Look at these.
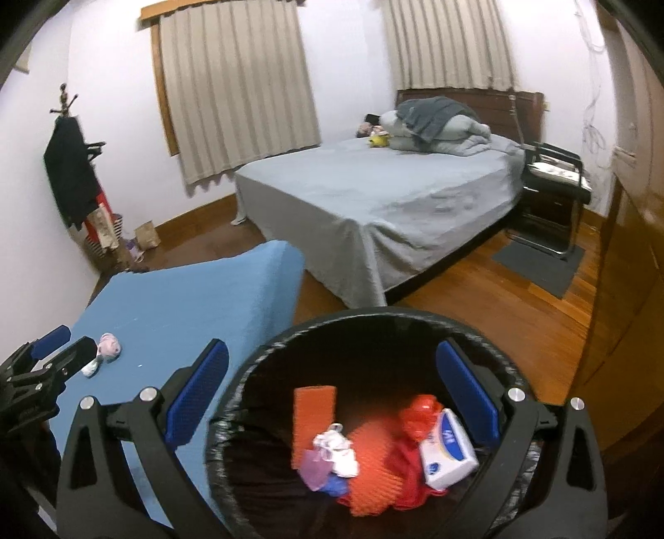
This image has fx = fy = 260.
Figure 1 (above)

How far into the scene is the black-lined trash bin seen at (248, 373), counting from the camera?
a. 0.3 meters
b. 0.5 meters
a. 0.3 meters
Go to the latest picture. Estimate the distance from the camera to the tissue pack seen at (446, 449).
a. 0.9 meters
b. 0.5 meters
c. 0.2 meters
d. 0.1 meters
c. 0.2 meters
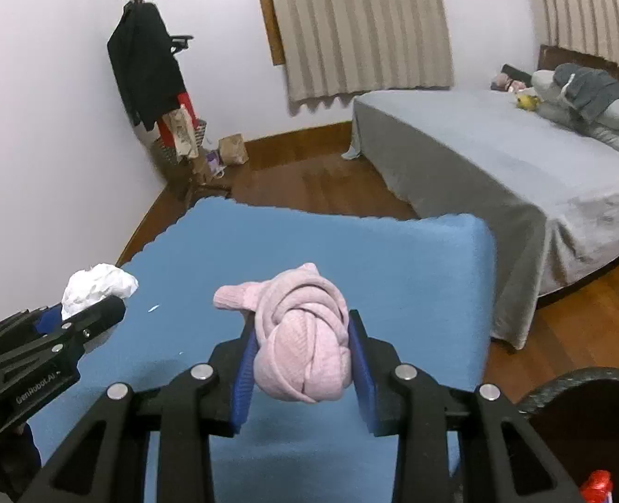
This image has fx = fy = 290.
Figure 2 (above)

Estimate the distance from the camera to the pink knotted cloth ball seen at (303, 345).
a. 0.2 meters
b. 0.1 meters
b. 0.1 meters
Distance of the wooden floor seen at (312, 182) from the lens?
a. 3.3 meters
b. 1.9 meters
b. 1.9 meters
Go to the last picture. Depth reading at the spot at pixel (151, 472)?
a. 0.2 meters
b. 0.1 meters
a. 0.2 meters
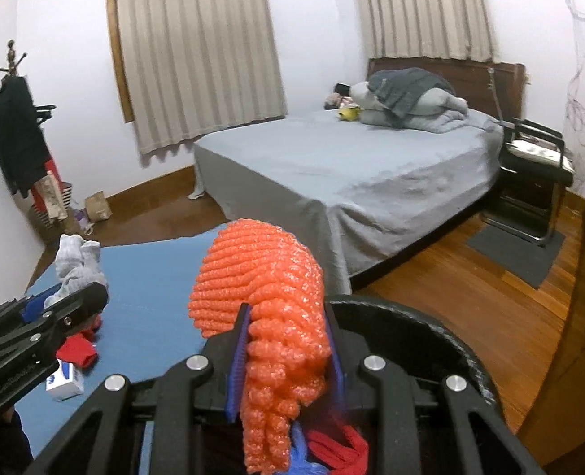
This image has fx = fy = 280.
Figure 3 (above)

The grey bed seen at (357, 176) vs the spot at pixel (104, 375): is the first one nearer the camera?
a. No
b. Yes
a. No
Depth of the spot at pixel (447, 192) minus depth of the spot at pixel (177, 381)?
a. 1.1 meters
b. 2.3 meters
a. 1.1 meters
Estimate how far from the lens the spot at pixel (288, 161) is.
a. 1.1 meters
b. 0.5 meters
a. 1.1 meters
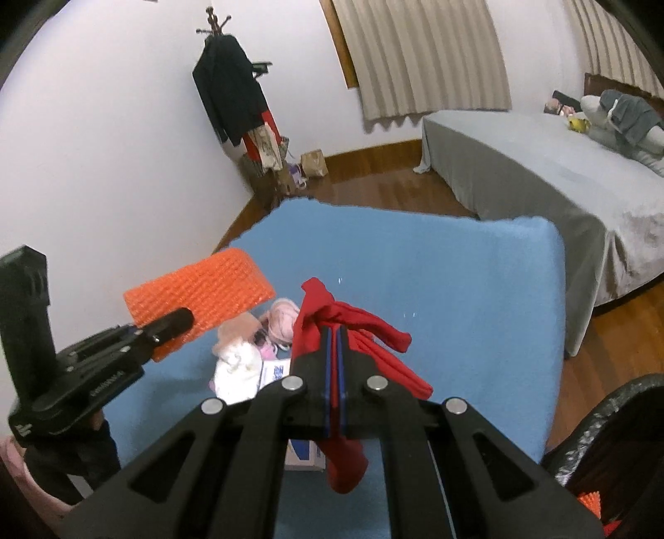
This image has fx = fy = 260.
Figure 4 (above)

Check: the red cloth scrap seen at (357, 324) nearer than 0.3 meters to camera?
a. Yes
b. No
a. Yes
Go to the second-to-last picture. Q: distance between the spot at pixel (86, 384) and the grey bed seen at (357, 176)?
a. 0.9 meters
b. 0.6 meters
a. 0.9 meters
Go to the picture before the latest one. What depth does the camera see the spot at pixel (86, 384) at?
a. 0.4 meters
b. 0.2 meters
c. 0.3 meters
c. 0.3 meters
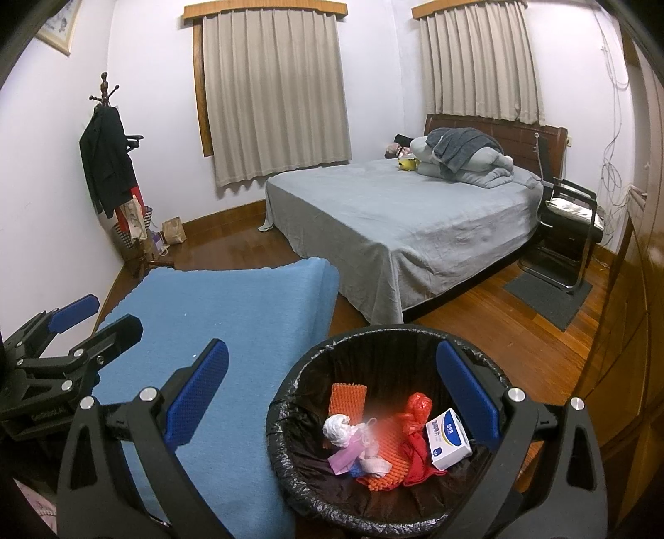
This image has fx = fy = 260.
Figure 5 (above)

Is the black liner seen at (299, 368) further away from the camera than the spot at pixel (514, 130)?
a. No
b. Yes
a. No
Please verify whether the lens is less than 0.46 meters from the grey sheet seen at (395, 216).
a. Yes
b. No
b. No
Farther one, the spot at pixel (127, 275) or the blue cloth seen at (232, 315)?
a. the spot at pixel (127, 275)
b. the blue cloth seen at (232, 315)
a. the spot at pixel (127, 275)
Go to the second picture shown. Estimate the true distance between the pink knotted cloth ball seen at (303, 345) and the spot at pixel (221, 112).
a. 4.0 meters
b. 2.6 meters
b. 2.6 meters
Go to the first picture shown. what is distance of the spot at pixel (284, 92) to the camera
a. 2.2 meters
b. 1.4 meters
a. 2.2 meters
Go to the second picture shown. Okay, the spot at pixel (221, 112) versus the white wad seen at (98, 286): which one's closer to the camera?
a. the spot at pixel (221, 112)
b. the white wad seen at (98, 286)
b. the white wad seen at (98, 286)
